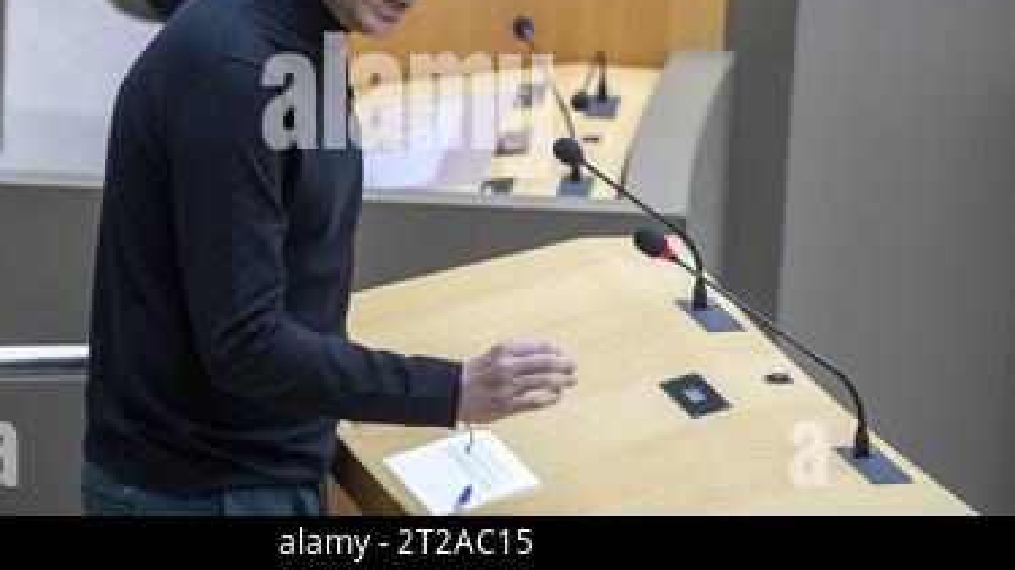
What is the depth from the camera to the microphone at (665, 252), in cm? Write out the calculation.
Edge pixels: (640, 226), (873, 450)
Real size parallel to the image plane ≈ 35.4 cm
Size in the image = sqrt((873 - 640)^2 + (450 - 226)^2) = 323 px
Focal length ≈ 5180 px
Distance = focal length * real size / size in the image = 5180 * 35.4 / 323 = 567.7 cm
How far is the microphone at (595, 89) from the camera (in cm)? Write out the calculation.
Edge pixels: (599, 51), (599, 118)
Real size parallel to the image plane ≈ 10.8 cm
Size in the image = 118 - 51 = 67 px
Distance = focal length * real size / size in the image = 5180 * 10.8 / 67 = 835.0 cm
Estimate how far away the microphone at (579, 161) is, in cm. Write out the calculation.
Edge pixels: (557, 138), (709, 303)
Real size parallel to the image plane ≈ 25.7 cm
Size in the image = sqrt((709 - 557)^2 + (303 - 138)^2) = 224 px
Distance = focal length * real size / size in the image = 5180 * 25.7 / 224 = 594.3 cm
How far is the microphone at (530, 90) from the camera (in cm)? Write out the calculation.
Edge pixels: (521, 15), (532, 106)
Real size parallel to the image plane ≈ 15.3 cm
Size in the image = sqrt((532 - 521)^2 + (106 - 15)^2) = 92 px
Distance = focal length * real size / size in the image = 5180 * 15.3 / 92 = 861.5 cm
